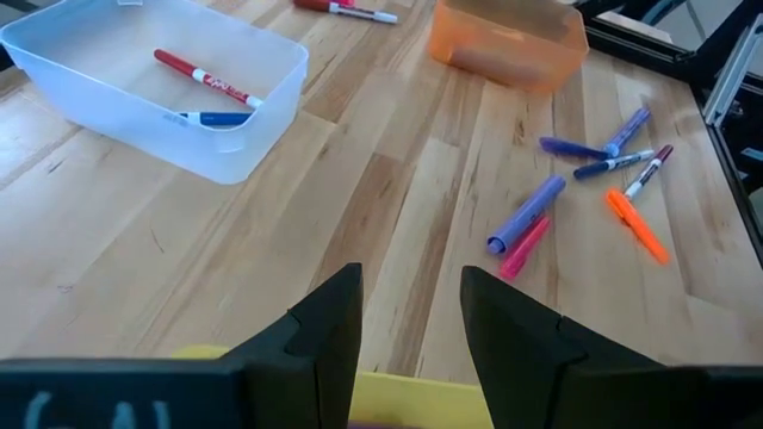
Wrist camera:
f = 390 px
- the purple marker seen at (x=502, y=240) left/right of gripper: right
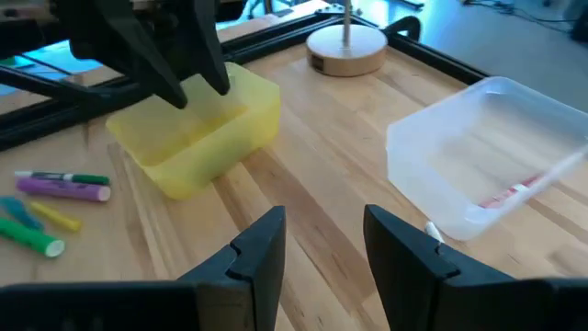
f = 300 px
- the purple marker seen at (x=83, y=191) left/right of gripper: left
